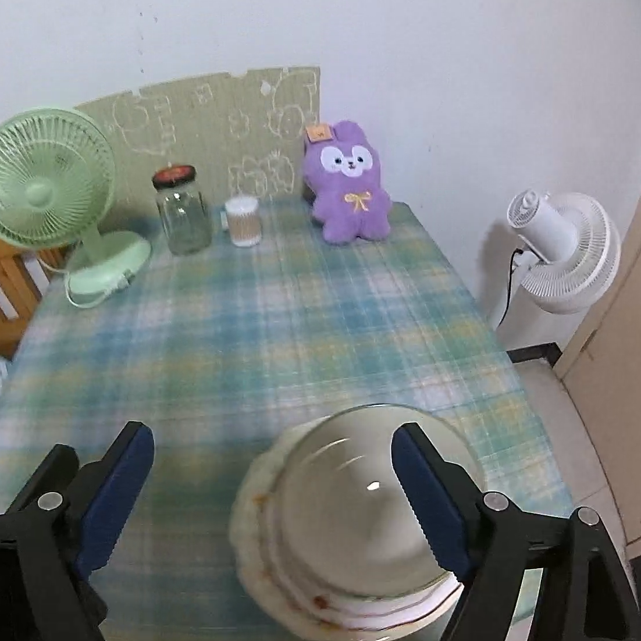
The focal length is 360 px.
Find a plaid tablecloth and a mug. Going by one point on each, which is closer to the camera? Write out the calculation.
Plaid tablecloth: pixel (263, 329), depth ≈ 45.8 cm
Mug: pixel (244, 221), depth ≈ 55.8 cm
Comparison: 45.8 < 55.8
Closer to the camera: plaid tablecloth
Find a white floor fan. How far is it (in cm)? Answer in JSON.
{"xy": [559, 253], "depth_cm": 55.3}
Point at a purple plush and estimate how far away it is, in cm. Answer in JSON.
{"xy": [350, 189], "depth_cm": 53.6}
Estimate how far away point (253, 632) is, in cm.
22.2
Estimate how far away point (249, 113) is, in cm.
54.4
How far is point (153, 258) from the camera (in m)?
0.593
